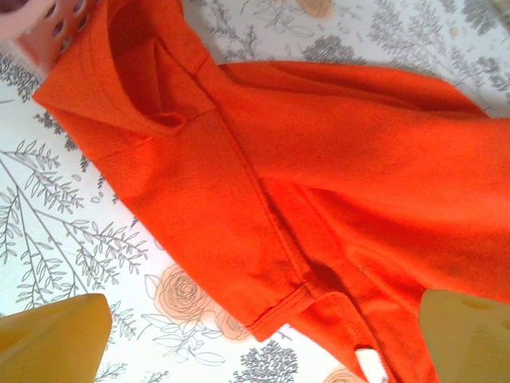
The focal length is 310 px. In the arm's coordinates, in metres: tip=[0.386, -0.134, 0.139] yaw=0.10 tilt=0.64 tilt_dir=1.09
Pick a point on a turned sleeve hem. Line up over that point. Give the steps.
Turned sleeve hem: pixel (280, 307)
Spot straight below the gripper: (195, 258)
Error right in the image ≈ 0.057 m
Error up in the image ≈ -0.036 m
Image right, in the arm's axes = (cos(yaw), sin(yaw)) = (cos(0.10), sin(0.10)) = (0.995, 0.100)
Image up, in the arm's axes = (-sin(yaw), cos(yaw)) = (-0.100, 0.995)
Move = error right × image right + error up × image up = 0.057 × (0.995, 0.100) + (-0.036) × (-0.100, 0.995) = (0.060, -0.030) m
Goal = tip + move = (0.386, -0.134) + (0.060, -0.030) = (0.446, -0.164) m
Length of the move = √(0.060² + (-0.030)²) = 0.067 m
Lined up before moving (within 0.02 m)? 0.067 ≥ 0.02, so no
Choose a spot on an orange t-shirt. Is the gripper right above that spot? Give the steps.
Orange t-shirt: pixel (335, 175)
Spot straight below the gripper: (195, 258)
Error right in the image ≈ 0.095 m
Error up in the image ≈ 0.054 m
Image right, in the arm's axes = (cos(yaw), sin(yaw)) = (cos(0.10), sin(0.10)) = (0.995, 0.100)
Image up, in the arm's axes = (-sin(yaw), cos(yaw)) = (-0.100, 0.995)
Move = error right × image right + error up × image up = 0.095 × (0.995, 0.100) + 0.054 × (-0.100, 0.995) = (0.089, 0.063) m
Goal = tip + move = (0.386, -0.134) + (0.089, 0.063) = (0.475, -0.071) m
Length of the move = √(0.089² + 0.063²) = 0.109 m
Lined up (within 0.02 m)? 0.109 ≥ 0.02, so no
